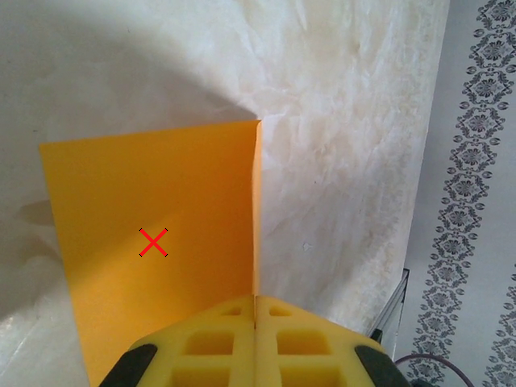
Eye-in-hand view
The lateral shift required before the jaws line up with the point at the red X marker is 4 centimeters left.
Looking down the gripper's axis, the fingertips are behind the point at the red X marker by 3 centimeters.
